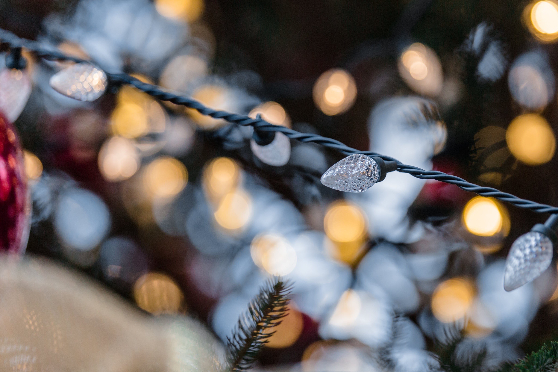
Operator: Estimate the depth separation of the clear faceted led bulb seen at x=527, y=259 relative to the clear plastic bulb cover seen at x=352, y=174. Measure in inches.
Robot: 1.0 inches.
Operator: Quick sanity check: the surface at x=80, y=83 more than 10 inches out from the camera?
Robot: No.
Operator: Now find how far the clear faceted led bulb seen at x=527, y=259 is from the clear plastic bulb cover seen at x=352, y=174. Measure in inches.
Robot: 3.9 inches.
